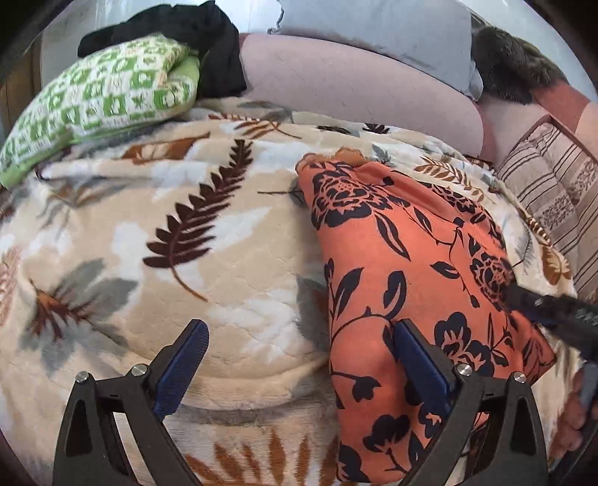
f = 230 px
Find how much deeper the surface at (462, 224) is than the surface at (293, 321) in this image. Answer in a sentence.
Measured from the camera, the surface at (462, 224) sits behind the surface at (293, 321) by 0.036 metres.
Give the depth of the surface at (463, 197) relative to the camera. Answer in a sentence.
The distance between the camera and the surface at (463, 197) comes out to 0.205 metres.
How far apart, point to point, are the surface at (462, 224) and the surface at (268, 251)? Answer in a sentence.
The estimated distance from the surface at (268, 251) to the surface at (462, 224) is 0.200 metres.
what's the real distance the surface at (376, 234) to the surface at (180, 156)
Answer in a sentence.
Between the surface at (376, 234) and the surface at (180, 156), the distance is 0.259 metres.
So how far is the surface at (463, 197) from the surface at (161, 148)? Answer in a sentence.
The distance separating the surface at (463, 197) and the surface at (161, 148) is roughly 0.391 metres.
